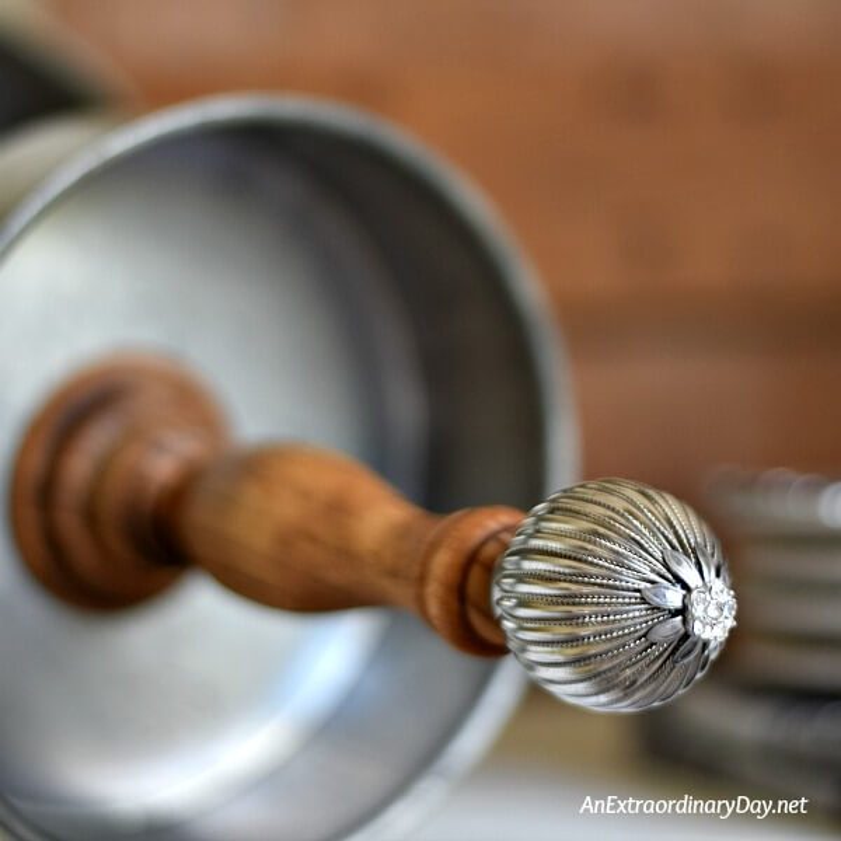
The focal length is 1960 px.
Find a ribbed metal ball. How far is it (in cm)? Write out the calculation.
Position in the image: (614, 595)
Edges: (499, 561), (726, 631)
Size in the image = √((726 - 499)² + (631 - 561)²) = 238 px
Real size ≈ 4.0 cm
Distance = focal length · real size / size in the image = 1960 · 4.0 / 238 = 32.9 cm
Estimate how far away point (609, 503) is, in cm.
33.4
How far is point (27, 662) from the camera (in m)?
0.464
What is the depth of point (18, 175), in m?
0.415
